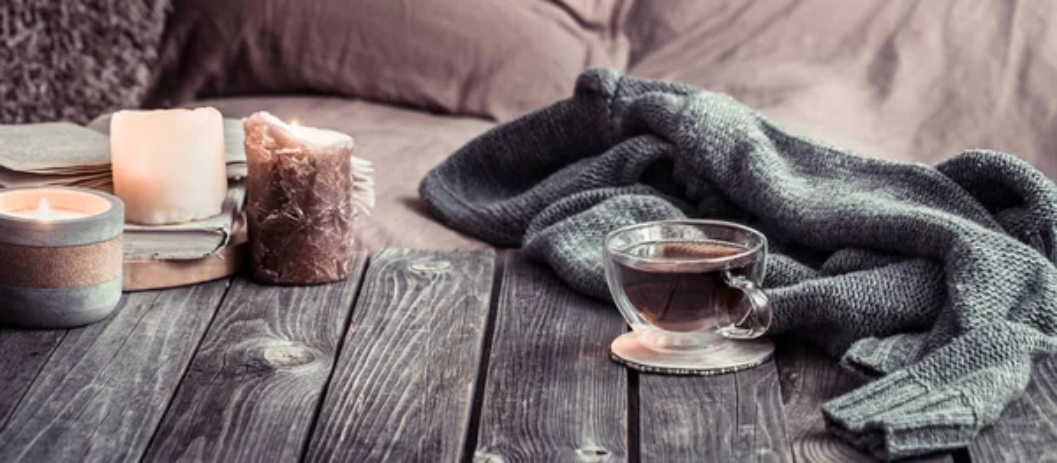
Could you estimate how far the glass cup seen at <689, 286> is from the camera? Answer: approx. 166 cm
Estimate how far from the lens the white pillar candle seen at <170, 164> is. Answer: approx. 185 cm
Give the depth of the glass cup handle seen at <753, 314> relative to the camera. Answer: approx. 167 cm
For this image, is the dark brown tea seen at <682, 282> less than 200 cm away from the camera? Answer: yes
Camera-to-surface at <932, 275> range? Answer: approx. 171 cm
